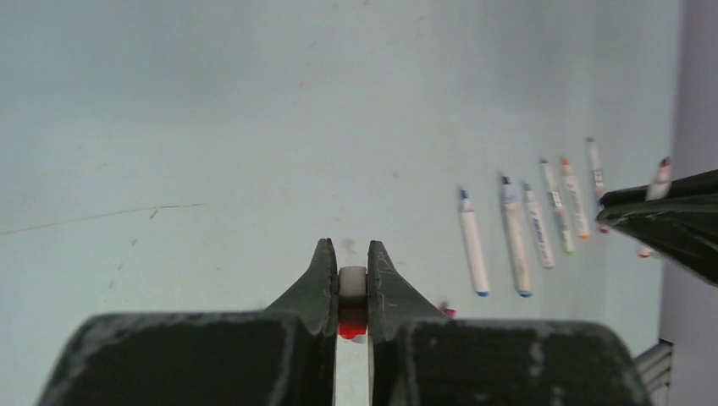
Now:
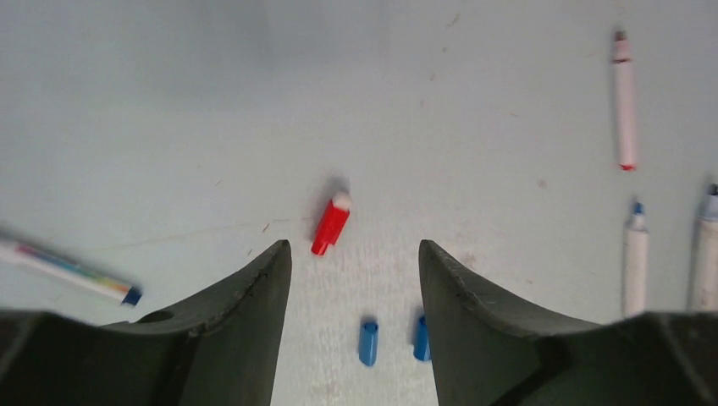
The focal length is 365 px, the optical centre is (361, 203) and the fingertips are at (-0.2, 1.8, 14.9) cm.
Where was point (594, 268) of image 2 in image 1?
[446, 247]
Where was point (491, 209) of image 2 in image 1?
[360, 196]
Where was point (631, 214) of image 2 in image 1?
[460, 200]
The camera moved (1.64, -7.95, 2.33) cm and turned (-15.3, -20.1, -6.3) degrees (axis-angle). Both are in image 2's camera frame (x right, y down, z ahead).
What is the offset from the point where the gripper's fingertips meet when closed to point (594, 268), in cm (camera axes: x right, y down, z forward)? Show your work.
In image 1: (446, 247)
Lens distortion: small
Corrected for the turn = (446, 247) rotated by (15.3, 20.1, 6.3) degrees = (600, 166)
Parallax in y = 166 - 268 = -102 px
Pixels from centre = 166 - 203 = -37 px
Depth = (focal length * move down - pixels from centre * move ahead) / parallax = (365 * (-7.95) - (-37) * 2.33) / (-102) = (-2901.75 - (-86.21)) / (-102) = -2815.54 / (-102) = 27.6 cm
Right of the camera ≈ 17.9 cm
Down from the camera ≈ 4.9 cm
From the fingertips = (right, down, depth) - fingertips = (17.9, 4.9, 27.6) - (-0.2, 1.8, 14.9) = (18.1, 3.1, 12.7) cm
Between the fingers? no
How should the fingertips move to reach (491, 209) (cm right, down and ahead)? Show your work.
In image 1: (360, 196)
Lens distortion: small
Corrected for the turn = (360, 196) rotated by (15.3, 20.1, 6.3) degrees = (504, 98)
Parallax in y = 98 - 209 = -111 px
Pixels from centre = 98 - 203 = -105 px
Depth = (focal length * move down - pixels from centre * move ahead) / parallax = (365 * (-7.95) - (-105) * 2.33) / (-111) = (-2901.75 - (-244.65)) / (-111) = -2657.1 / (-111) = 23.9 cm
Right of the camera = (x - centre x) * depth / focal length = (491 - 361) * 23.9 / 365 = 8.5 cm
Down from the camera = (y - centre y) * depth / focal length = (209 - 203) * 23.9 / 365 = 0.4 cm
From the fingertips = (right, down, depth) - fingertips = (8.5, 0.4, 23.9) - (-0.2, 1.8, 14.9) = (8.7, -1.4, 9.0) cm
Between the fingers? no
